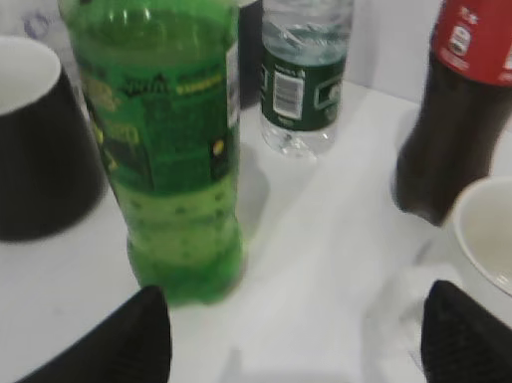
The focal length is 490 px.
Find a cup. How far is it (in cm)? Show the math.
Position in the image: (42, 166)
Edge pixels: (44, 46), (44, 235)
Apparent size = 235 − 46 = 189 px
Actual size ≈ 11.1 cm
Distance from the camera = focal length × actual size / apparent size = 490 × 11.1 / 189 = 28.8 cm
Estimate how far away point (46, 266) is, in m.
0.29
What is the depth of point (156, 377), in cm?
10.6
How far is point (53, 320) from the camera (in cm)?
26.3
